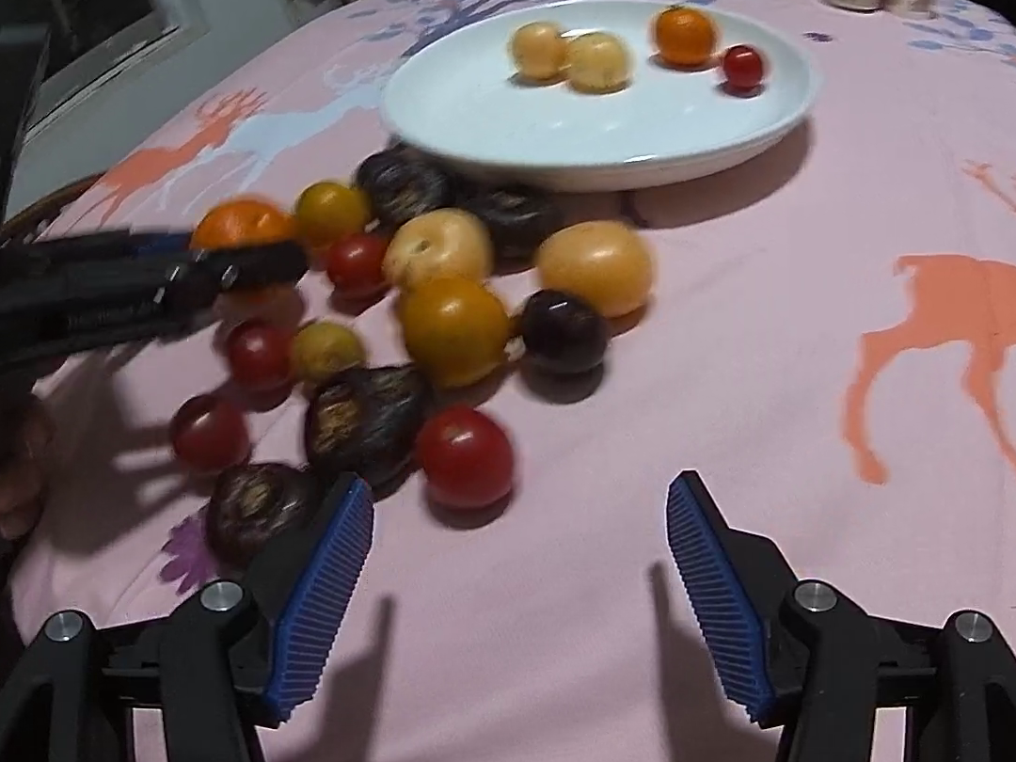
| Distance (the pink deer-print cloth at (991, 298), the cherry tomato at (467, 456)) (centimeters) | 22.1 |
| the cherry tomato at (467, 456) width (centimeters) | 2.7 |
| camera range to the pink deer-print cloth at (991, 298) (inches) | 7.3 |
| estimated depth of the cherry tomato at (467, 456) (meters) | 0.154 |
